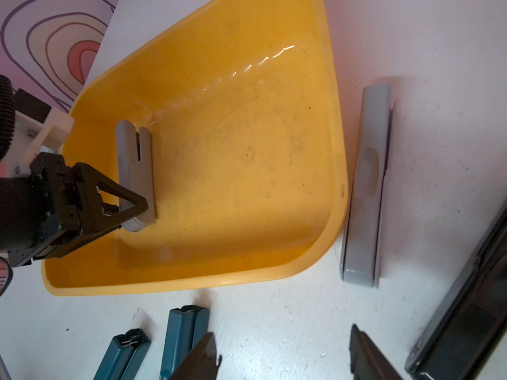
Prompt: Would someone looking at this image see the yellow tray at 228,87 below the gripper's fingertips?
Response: no

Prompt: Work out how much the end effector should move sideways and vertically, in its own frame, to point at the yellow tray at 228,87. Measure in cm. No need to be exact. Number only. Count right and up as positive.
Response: [-8, 9]

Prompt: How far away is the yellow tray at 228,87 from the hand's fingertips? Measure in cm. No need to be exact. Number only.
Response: 30

